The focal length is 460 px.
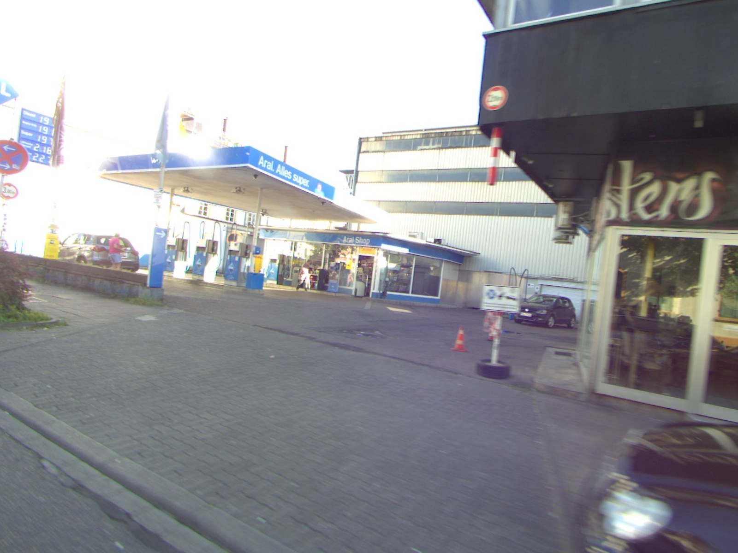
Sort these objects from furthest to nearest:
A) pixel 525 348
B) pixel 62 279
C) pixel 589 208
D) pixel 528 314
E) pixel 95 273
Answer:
pixel 528 314 > pixel 62 279 > pixel 95 273 > pixel 525 348 > pixel 589 208

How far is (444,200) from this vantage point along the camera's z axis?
1165 inches

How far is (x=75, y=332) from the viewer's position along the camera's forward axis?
790cm

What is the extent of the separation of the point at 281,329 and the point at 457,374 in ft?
14.2

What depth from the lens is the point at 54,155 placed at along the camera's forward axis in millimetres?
15238

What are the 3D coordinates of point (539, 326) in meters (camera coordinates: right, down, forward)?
(7.85, 2.23, 20.37)

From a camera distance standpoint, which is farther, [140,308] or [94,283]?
[94,283]

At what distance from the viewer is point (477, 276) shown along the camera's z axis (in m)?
28.0

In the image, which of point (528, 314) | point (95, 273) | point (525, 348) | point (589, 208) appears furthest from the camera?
point (528, 314)

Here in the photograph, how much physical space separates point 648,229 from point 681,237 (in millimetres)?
383

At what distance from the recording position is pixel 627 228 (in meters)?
5.86

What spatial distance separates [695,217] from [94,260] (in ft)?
56.7

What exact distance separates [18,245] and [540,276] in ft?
97.5

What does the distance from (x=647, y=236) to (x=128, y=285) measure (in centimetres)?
1204

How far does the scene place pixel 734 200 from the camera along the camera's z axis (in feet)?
17.1

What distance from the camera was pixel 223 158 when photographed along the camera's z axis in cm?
1523

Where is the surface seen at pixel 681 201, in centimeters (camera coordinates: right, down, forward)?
(397, -92, 554)

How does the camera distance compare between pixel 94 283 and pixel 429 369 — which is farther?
pixel 94 283

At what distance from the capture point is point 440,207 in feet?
98.0

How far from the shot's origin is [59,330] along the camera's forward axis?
25.9 feet

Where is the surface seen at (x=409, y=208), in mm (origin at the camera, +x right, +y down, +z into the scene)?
(2852, -4547, 31454)

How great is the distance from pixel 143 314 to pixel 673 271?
12.4m

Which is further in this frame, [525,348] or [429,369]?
[525,348]
